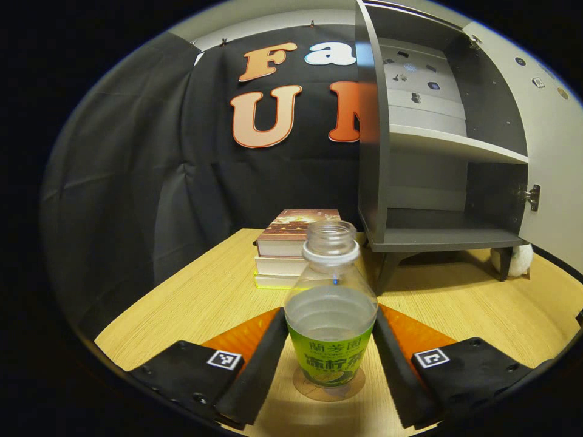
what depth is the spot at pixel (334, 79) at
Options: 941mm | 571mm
571mm
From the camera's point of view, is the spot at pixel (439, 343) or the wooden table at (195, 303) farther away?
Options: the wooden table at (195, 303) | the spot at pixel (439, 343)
the wooden table at (195, 303)
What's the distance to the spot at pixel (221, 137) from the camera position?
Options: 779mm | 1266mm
779mm
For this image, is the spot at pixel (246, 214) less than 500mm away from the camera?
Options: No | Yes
No
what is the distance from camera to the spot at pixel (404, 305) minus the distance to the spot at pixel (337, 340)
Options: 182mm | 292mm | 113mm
182mm
